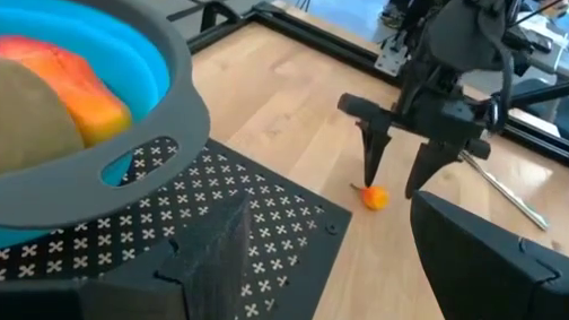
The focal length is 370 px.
The along-axis distance from the fingertips to the fruit at (97, 110) works out to 8.8 cm.
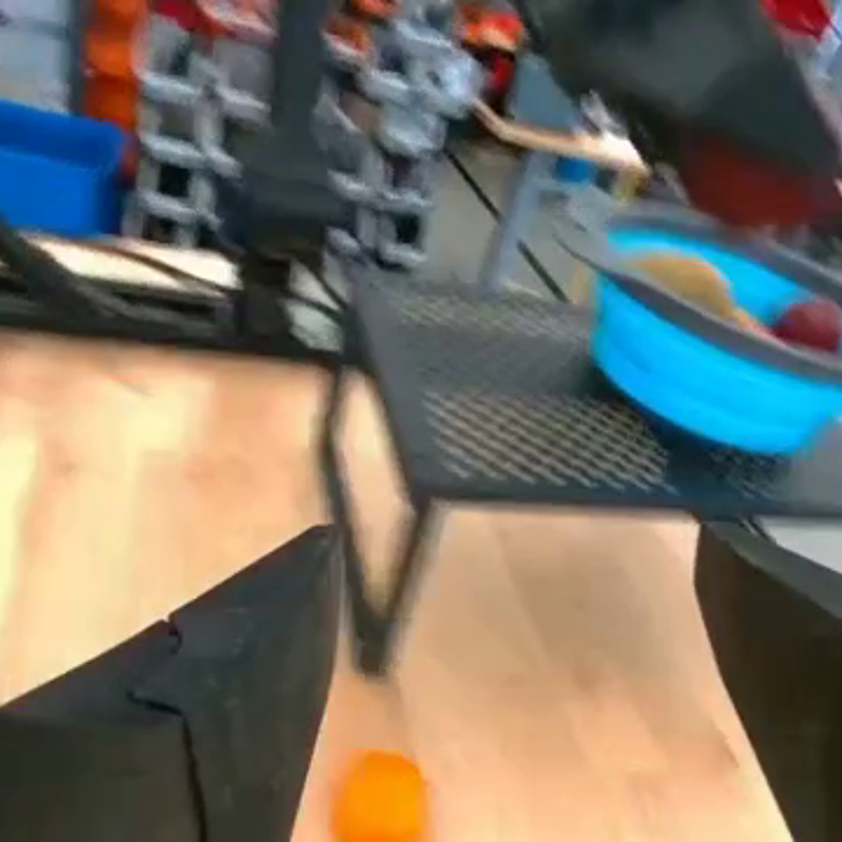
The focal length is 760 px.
The along-axis distance from the fingertips to the red ball at (810, 323) works out to 33.5 cm.
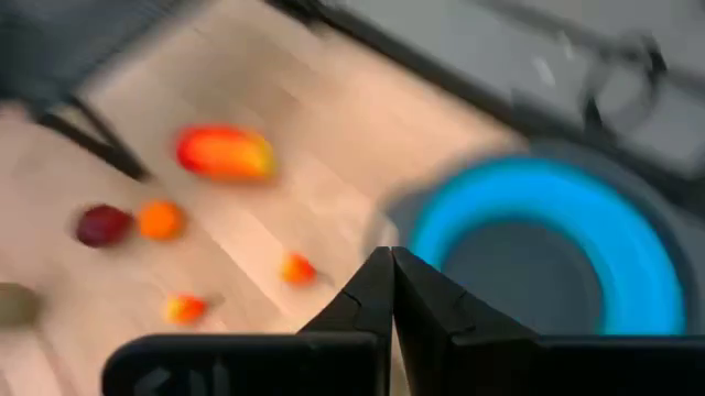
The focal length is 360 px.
The along-axis distance from the fingertips to the fruit at (104, 224) works out to 24.3 cm.
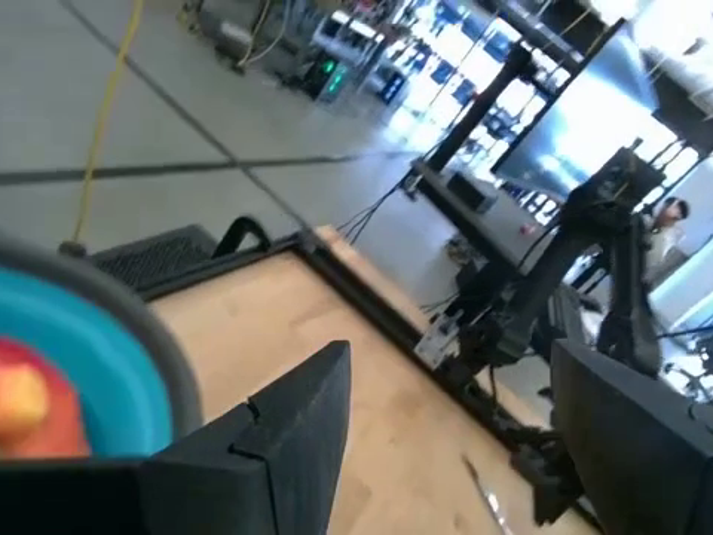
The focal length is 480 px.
The along-axis distance from the fingertips to the fruit at (3, 394) works out to 8.6 cm.
